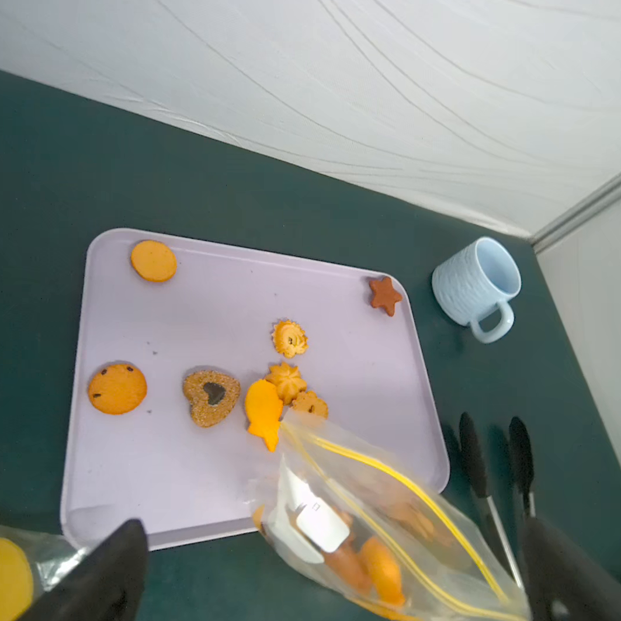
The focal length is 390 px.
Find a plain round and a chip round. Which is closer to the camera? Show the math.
Plain round: at (153, 261), depth ≈ 38.3 cm
Chip round: at (115, 389), depth ≈ 32.3 cm
Compare the depths: 32.3 < 38.3
Closer to the camera: chip round
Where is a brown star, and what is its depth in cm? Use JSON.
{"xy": [384, 296], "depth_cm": 51.4}
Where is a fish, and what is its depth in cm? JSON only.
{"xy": [262, 413], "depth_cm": 37.0}
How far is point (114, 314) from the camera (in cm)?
35.1
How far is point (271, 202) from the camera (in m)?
0.503
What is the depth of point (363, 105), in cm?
50.6
